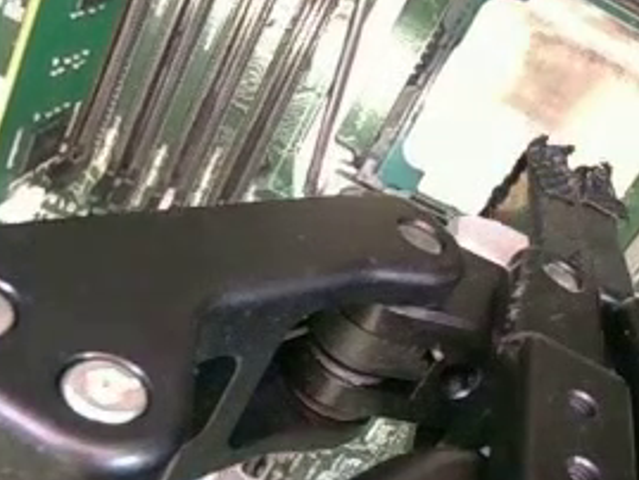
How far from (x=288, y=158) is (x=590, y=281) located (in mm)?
86

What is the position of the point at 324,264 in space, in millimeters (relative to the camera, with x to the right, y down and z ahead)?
(1, 3, 101)

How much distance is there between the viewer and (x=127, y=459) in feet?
0.226

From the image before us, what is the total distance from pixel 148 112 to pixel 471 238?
8.4 centimetres

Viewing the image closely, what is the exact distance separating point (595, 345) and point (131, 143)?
0.385 feet

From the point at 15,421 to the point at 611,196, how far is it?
110mm

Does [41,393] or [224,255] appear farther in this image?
[224,255]

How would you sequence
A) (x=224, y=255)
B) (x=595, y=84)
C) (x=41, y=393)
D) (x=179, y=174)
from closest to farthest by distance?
1. (x=41, y=393)
2. (x=224, y=255)
3. (x=595, y=84)
4. (x=179, y=174)

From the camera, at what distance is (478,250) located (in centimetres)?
13.1

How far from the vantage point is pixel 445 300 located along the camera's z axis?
111 mm

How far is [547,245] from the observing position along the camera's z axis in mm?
130

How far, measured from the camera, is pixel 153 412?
7.3cm

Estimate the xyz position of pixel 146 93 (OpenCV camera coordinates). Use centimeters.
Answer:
(-3.3, -2.8, 19.1)

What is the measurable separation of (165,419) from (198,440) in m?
0.025

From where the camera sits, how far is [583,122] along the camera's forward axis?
0.568 feet

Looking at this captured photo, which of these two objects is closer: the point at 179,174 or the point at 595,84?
the point at 595,84

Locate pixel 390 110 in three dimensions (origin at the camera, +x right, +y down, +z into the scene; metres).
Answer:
(0.014, -0.025, 0.185)

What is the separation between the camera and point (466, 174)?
0.605ft

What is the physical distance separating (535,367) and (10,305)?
4.8 centimetres

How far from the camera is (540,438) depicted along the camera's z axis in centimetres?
8.1

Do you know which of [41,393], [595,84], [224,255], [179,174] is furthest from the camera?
[179,174]

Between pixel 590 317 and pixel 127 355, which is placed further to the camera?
pixel 590 317

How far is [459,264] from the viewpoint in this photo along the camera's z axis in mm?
114
